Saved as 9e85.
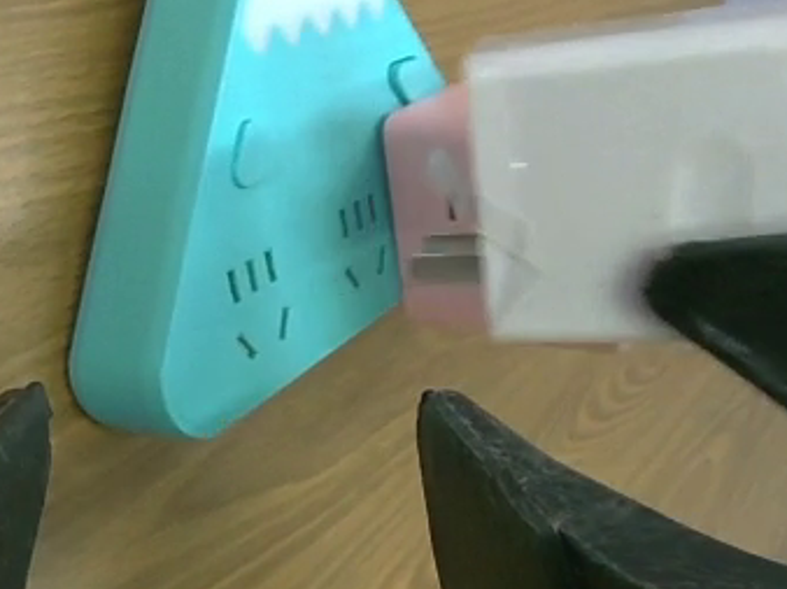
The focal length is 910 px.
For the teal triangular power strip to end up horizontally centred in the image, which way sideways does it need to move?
right
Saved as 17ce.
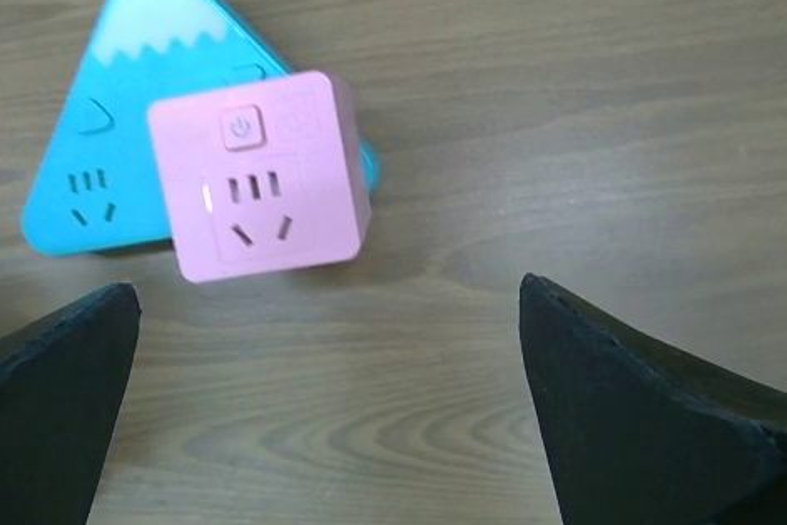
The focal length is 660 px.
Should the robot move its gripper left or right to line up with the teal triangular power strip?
left
